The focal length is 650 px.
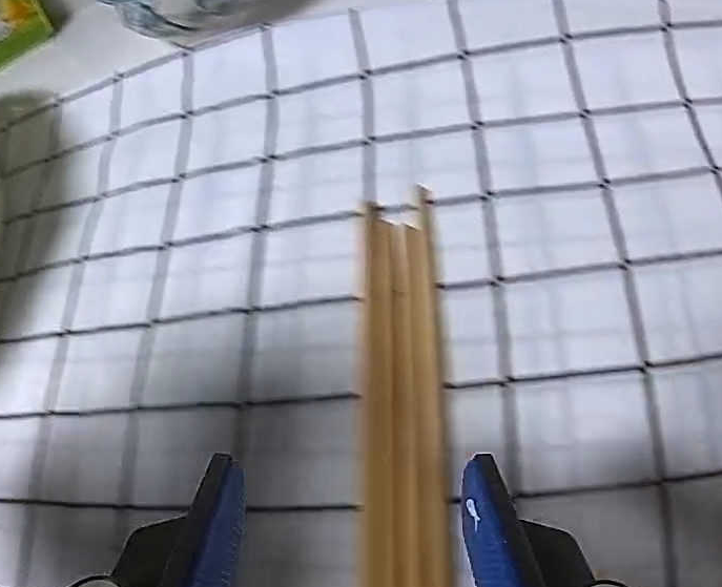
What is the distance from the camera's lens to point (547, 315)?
0.217m

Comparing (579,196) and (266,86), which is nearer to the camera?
(579,196)

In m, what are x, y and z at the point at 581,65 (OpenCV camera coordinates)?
(0.098, -0.102, 0.263)

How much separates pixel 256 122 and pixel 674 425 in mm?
226

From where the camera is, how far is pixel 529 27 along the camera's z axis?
0.266 metres

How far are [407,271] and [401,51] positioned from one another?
11.5 cm

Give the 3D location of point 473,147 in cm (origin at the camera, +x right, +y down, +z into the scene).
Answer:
(4.7, -6.1, 26.3)

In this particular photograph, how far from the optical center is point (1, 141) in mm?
359

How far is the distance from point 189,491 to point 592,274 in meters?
0.163

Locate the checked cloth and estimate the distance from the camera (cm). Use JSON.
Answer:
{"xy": [664, 264], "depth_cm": 21.4}

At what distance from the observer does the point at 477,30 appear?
27.3 centimetres

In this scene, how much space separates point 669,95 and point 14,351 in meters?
0.321

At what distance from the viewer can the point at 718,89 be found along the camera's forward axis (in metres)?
0.244

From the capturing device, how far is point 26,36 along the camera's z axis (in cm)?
42.8

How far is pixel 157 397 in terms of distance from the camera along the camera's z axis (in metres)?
0.241

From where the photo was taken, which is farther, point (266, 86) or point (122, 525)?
point (266, 86)

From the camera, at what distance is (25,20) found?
0.419 m
